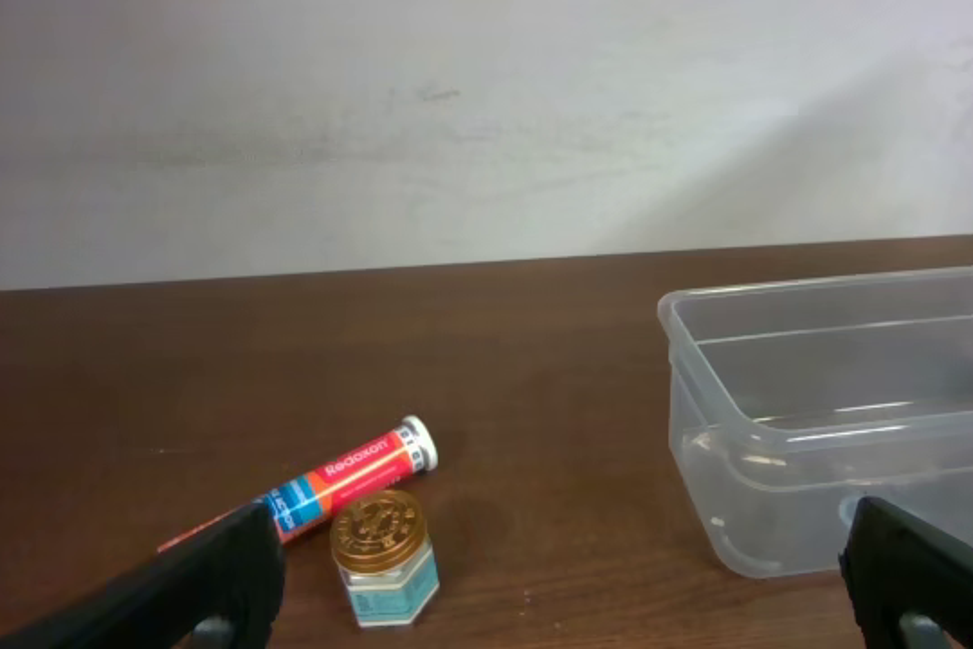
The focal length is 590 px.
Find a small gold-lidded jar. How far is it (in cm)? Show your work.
Position in the image: (381, 547)
Endpoints: (341, 576), (429, 544)
Size in the image = sqrt((429 - 341)^2 + (576 - 544)^2) = 94 px
True size: about 3.9 cm
Depth = focal length * true size / size in the image = 590 * 3.9 / 94 = 24.5 cm
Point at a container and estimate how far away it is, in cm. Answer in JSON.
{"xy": [853, 379], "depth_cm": 37.5}
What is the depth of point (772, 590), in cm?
27.7
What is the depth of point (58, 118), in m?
0.510
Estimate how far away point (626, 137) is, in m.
0.576
